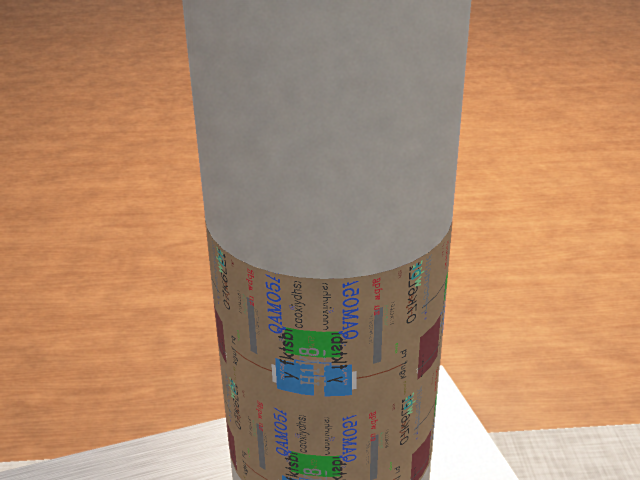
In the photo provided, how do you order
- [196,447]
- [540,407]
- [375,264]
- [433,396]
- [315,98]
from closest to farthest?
[315,98], [375,264], [433,396], [196,447], [540,407]

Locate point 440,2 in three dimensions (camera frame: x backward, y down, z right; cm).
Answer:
(-22.8, -6.5, 3.3)

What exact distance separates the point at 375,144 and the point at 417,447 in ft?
0.46

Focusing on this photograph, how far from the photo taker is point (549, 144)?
98.91 inches

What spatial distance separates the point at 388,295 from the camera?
26.8 cm

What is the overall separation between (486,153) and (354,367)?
2261 mm

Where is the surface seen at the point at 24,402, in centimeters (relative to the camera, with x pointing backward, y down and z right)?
(-161.0, 31.6, -57.5)

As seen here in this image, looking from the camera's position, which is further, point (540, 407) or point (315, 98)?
point (540, 407)

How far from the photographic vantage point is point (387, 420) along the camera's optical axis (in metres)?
0.30

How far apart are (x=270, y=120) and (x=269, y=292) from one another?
6.1 cm

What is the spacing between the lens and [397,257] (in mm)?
261

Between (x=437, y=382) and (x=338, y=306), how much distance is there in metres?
0.08

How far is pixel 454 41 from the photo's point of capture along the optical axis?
0.778 ft

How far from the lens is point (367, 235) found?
25.2 centimetres

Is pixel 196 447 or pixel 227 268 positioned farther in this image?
pixel 196 447

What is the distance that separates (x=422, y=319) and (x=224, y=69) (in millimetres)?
111

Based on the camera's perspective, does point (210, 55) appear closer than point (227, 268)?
Yes

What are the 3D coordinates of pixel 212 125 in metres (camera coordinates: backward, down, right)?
(-0.249, -0.034, -0.032)

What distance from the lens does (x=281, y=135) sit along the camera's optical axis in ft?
0.77

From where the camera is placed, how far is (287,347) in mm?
277

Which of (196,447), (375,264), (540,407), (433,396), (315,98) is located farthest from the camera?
(540,407)

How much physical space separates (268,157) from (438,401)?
0.23 m

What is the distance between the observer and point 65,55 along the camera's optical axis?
3.21 metres
